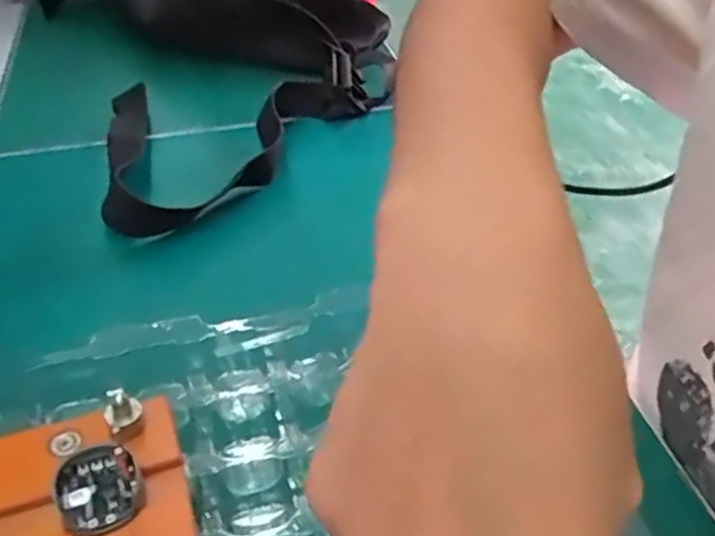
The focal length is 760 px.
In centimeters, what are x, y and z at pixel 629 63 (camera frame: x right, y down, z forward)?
(11.8, -8.9, 32.4)

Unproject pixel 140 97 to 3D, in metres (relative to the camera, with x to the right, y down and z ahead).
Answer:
(-0.146, -0.115, 0.506)

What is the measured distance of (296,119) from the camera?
50.6cm

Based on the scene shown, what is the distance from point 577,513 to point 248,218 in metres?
0.304

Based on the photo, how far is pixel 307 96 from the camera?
498 millimetres

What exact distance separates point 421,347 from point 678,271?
15.9 cm

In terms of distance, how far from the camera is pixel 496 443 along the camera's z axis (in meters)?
0.168

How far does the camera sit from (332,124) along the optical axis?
0.507 meters

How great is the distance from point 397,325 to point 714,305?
0.151 meters

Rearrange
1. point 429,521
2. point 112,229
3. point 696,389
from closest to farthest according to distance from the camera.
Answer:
point 429,521, point 696,389, point 112,229

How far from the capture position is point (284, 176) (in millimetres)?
446

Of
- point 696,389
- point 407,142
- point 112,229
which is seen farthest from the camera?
point 112,229

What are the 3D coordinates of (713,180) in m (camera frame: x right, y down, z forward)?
(0.130, -0.032, 0.274)

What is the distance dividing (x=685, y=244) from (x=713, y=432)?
70mm

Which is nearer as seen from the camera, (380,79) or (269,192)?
(269,192)

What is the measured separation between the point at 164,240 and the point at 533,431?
0.285 m

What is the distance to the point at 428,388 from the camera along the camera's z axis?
0.176 m

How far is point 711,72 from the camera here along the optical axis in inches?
10.43

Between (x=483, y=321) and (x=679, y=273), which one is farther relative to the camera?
(x=679, y=273)

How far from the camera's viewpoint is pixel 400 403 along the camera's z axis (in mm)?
179

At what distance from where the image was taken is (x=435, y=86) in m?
0.282

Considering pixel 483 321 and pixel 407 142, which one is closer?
pixel 483 321
